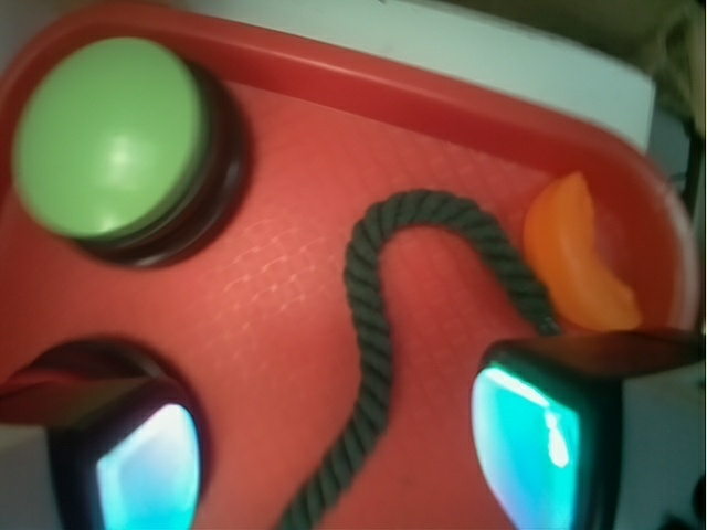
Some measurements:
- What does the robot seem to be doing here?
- Reaching in to handle objects
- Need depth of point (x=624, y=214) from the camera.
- 0.129 m
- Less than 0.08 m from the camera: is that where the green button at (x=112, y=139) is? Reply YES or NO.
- NO
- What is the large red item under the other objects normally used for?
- It is a tray, normally used for holding or carrying things.
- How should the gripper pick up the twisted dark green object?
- Pinch it firmly across its thickness and lift slowly, since it is flexible and will bend.
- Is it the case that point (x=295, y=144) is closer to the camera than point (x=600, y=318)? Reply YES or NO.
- NO
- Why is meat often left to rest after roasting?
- Resting helps the meat keep more of its juices when it is cut.
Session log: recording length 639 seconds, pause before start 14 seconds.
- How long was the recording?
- 639 seconds
